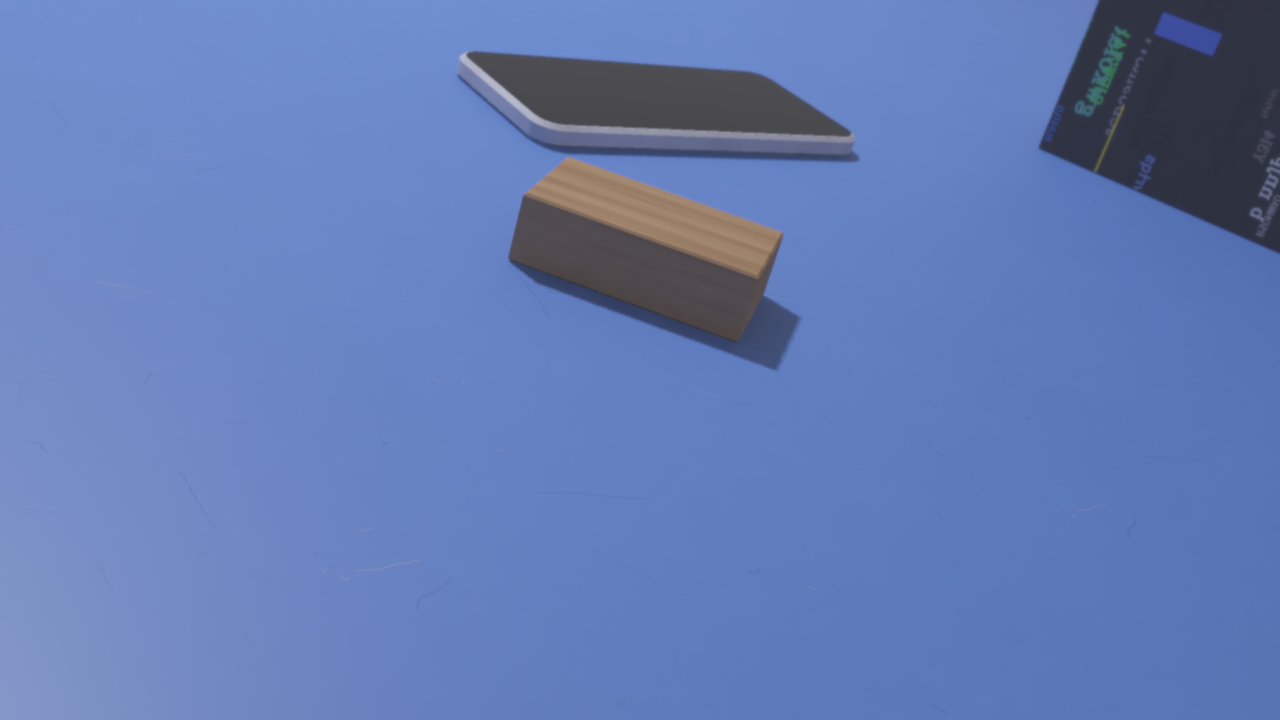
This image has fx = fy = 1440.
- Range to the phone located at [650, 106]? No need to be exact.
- Around 53 cm.
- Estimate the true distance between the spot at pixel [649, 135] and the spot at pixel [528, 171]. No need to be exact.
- Around 6 cm.
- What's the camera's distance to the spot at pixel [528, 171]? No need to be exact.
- Around 46 cm.
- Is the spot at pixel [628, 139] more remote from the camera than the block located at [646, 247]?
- Yes.
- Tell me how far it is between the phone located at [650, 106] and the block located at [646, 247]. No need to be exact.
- Around 16 cm.
